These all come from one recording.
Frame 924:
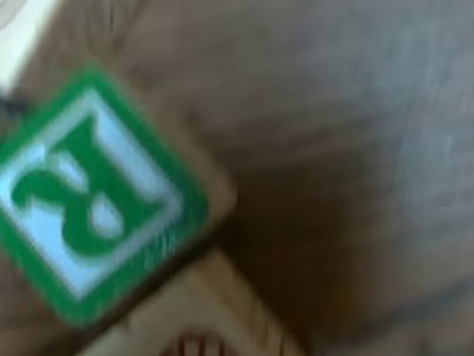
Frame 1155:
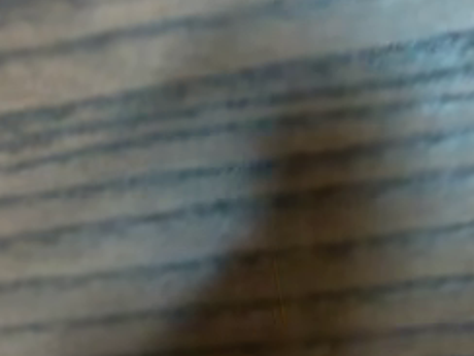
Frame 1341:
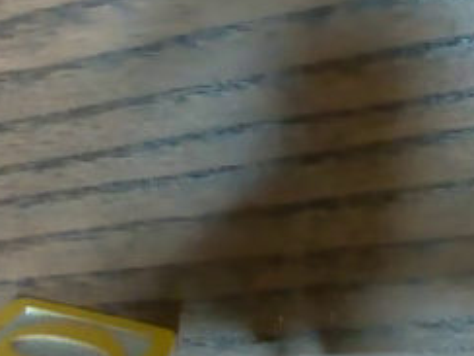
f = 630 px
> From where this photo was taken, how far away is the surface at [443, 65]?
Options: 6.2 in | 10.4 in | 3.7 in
3.7 in
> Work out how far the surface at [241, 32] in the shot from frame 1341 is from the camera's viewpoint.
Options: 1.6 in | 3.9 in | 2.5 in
3.9 in
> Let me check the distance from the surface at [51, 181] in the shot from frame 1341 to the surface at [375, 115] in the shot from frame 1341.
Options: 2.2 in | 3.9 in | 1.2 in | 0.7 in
2.2 in
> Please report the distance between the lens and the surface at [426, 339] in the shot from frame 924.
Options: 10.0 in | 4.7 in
4.7 in
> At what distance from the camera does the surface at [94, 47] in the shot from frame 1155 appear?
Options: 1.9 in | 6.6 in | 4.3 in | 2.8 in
4.3 in
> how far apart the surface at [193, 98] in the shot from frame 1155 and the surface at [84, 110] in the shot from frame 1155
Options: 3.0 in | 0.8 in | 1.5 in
0.8 in
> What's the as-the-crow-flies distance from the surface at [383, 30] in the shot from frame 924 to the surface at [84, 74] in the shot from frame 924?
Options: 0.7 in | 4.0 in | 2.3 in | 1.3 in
2.3 in
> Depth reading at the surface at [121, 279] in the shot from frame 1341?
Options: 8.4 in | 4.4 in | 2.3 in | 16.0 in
4.4 in
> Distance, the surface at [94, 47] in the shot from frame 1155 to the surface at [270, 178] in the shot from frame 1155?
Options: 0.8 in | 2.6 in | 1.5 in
1.5 in
